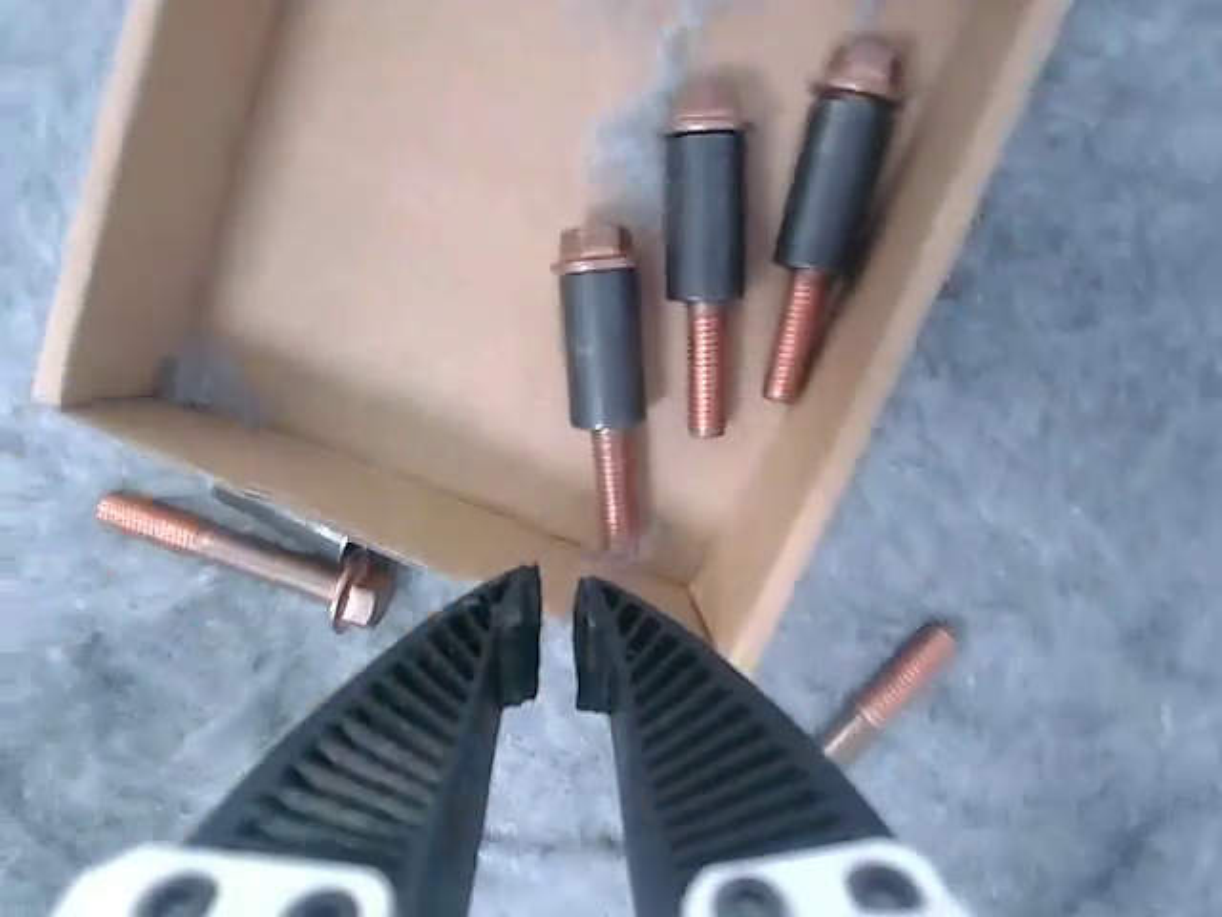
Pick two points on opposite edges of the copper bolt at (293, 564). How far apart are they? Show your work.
True size: about 6.6 cm
Opposite edges: (143, 497), (384, 604)
Size in pixels = sqrt((384 - 143)^2 + (604 - 497)^2) = 264 px
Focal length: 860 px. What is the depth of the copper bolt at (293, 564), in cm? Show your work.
Distance from the camera = focal length * true size / size in pixels = 860 * 6.6 / 264 = 21.5 cm
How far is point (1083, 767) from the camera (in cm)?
21.6
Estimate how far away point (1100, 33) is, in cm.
18.5
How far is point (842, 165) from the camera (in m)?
0.174
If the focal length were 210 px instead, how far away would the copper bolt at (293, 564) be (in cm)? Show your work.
Distance from the camera = focal length * true size / size in pixels = 210 * 6.6 / 264 = 5.2 cm
